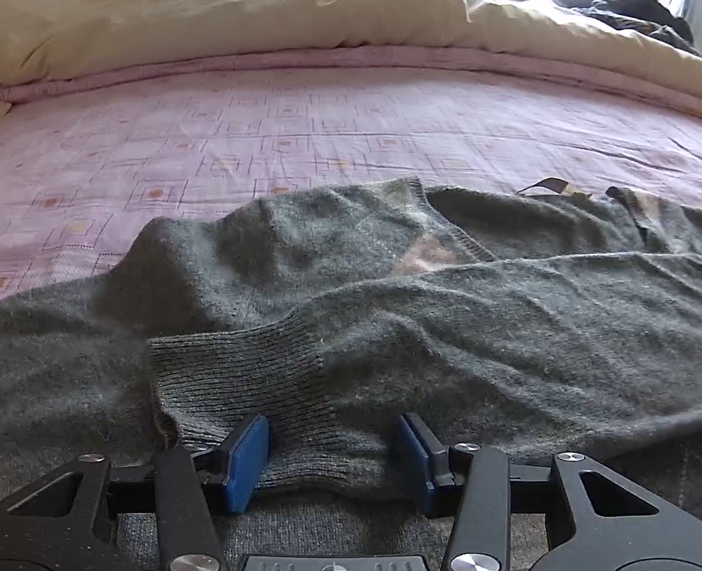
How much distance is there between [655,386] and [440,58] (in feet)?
1.878

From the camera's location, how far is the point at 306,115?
42.0 cm

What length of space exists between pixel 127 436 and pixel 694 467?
0.707 feet

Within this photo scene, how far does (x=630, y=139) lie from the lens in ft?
1.512

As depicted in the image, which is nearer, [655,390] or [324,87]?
[655,390]

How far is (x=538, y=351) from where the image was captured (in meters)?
0.178

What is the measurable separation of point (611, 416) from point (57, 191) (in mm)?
368

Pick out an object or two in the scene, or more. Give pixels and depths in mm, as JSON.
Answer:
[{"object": "long sleeve", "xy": [562, 312], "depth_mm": 200}, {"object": "grey sweater", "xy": [306, 248], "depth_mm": 233}, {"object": "ribbed cuff", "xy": [237, 382], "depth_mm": 163}, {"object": "cream quilt", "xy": [241, 13], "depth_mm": 545}]

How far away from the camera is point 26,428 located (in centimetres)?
14.1

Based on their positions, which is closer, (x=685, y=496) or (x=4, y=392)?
(x=685, y=496)

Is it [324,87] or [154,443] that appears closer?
[154,443]

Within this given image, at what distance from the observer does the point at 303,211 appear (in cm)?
25.8

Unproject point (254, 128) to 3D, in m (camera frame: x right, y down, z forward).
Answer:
(-0.083, -0.138, 0.393)

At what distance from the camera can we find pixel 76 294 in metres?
0.201

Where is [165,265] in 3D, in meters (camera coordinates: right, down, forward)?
(-0.084, -0.010, 0.204)

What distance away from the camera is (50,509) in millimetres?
72

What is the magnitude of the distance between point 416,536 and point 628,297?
167mm

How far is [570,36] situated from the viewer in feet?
2.020
